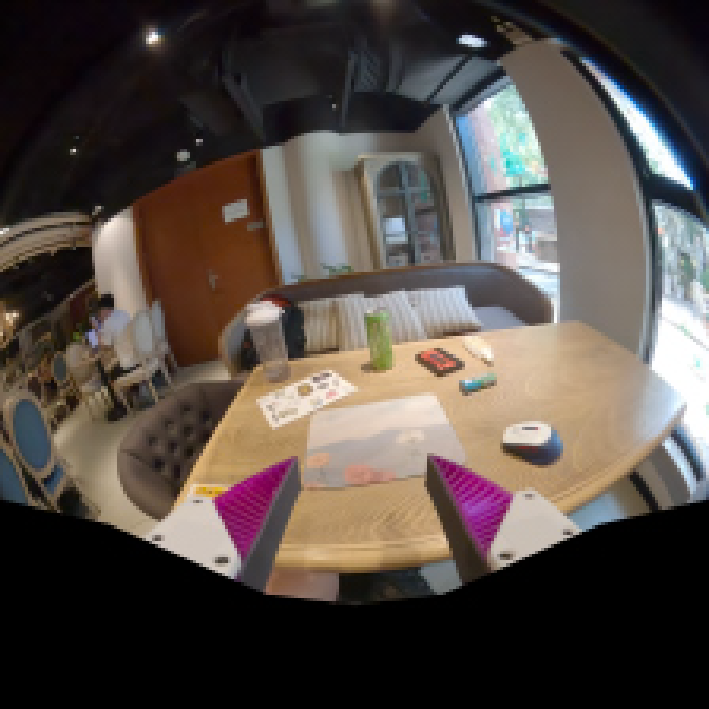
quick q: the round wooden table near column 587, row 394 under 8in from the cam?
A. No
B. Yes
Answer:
A
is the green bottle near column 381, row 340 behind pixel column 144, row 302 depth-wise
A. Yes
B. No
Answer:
B
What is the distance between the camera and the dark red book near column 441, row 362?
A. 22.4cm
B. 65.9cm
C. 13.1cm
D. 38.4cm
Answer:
B
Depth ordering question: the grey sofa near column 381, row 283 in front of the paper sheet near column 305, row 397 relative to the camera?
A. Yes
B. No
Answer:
B
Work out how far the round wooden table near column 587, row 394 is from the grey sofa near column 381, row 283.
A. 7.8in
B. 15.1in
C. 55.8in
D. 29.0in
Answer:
C
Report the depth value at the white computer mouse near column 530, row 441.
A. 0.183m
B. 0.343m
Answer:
B
